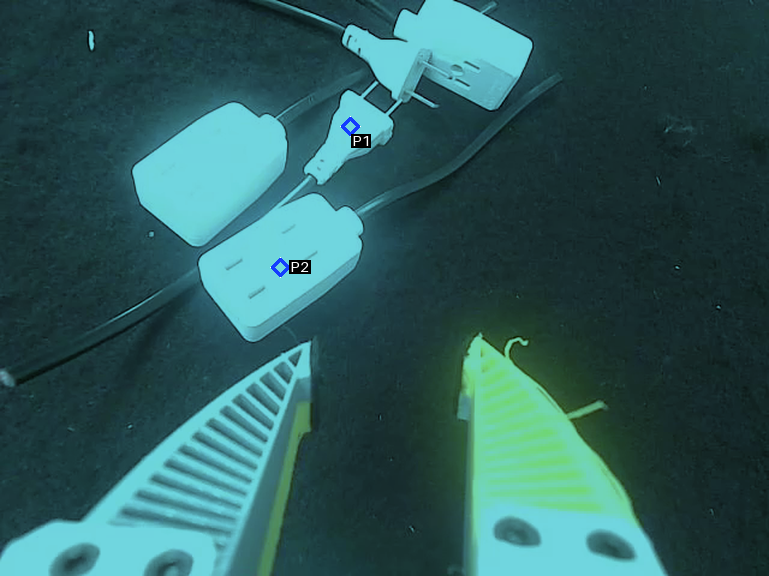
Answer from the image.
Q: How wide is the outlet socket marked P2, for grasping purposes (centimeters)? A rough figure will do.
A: 3 centimeters
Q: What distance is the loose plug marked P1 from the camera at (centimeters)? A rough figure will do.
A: 21 centimeters
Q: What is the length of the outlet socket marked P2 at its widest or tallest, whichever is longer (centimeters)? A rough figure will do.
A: 6 centimeters
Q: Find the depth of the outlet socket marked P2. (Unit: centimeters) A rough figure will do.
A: 17 centimeters
